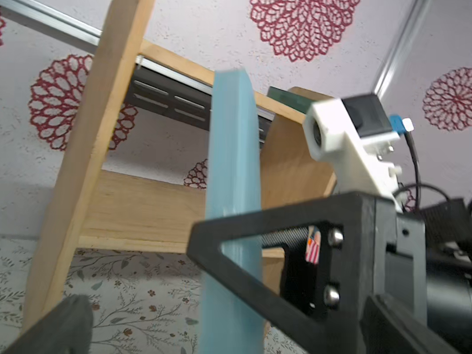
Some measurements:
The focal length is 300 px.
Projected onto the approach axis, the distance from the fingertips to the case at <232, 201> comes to 5.4 centimeters.
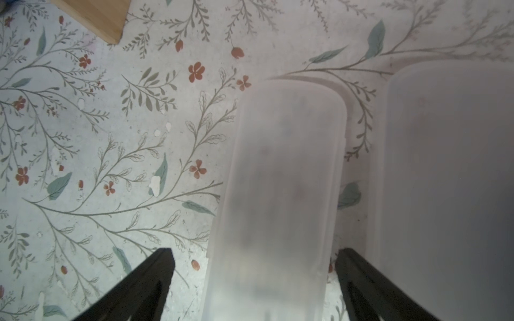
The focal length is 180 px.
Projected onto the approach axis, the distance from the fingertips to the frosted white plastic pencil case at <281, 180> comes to 5.0 centimeters.
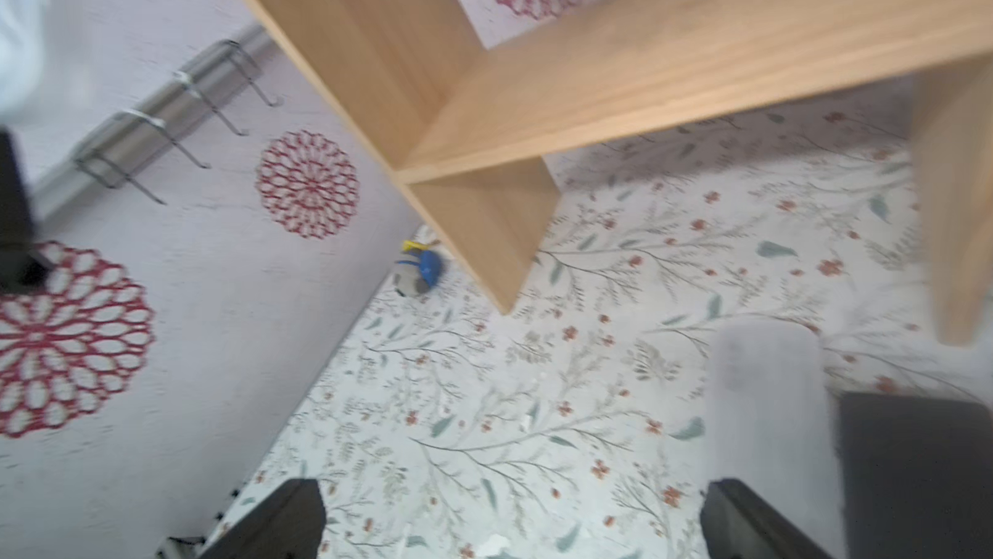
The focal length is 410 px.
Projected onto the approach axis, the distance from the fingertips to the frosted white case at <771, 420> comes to 16.2 centimeters.
